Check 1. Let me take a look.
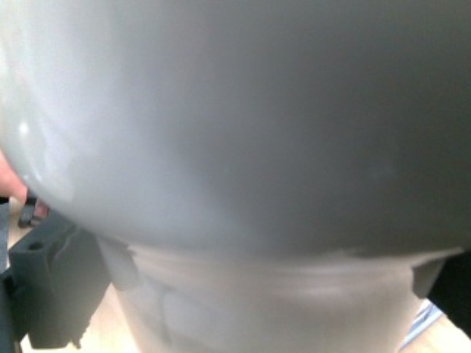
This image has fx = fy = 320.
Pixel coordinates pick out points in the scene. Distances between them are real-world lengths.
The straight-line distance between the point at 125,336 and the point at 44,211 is 13.6 centimeters.
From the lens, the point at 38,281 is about 6.4 centimeters away.
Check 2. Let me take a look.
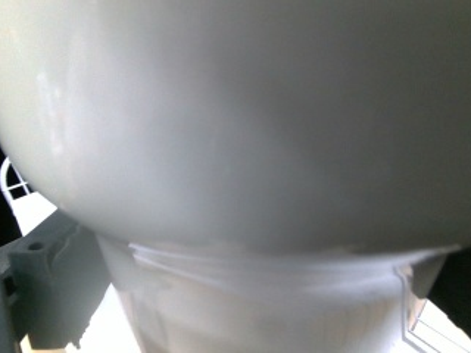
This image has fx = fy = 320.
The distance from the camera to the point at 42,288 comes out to 6.4 centimeters.
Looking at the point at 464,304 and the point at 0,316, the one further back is the point at 464,304.
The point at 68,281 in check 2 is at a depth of 6.8 centimeters.
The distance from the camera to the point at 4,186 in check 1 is 31.4 centimeters.
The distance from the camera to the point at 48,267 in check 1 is 6.3 centimeters.
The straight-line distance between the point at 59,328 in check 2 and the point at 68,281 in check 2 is 1.0 centimeters.
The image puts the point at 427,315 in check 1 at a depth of 23.0 centimeters.
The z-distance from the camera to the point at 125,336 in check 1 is 23.6 centimeters.
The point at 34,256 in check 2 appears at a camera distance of 6.1 centimeters.
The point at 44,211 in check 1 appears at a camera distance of 28.5 centimeters.
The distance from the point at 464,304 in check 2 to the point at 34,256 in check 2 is 9.2 centimeters.
